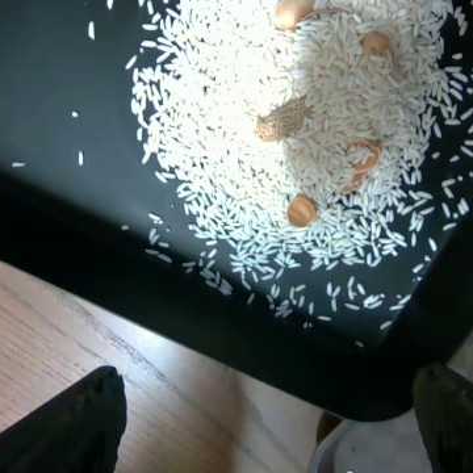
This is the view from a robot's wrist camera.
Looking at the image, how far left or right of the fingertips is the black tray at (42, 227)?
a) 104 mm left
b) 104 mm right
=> a
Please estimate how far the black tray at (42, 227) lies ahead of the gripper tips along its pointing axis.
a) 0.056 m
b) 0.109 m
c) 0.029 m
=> b
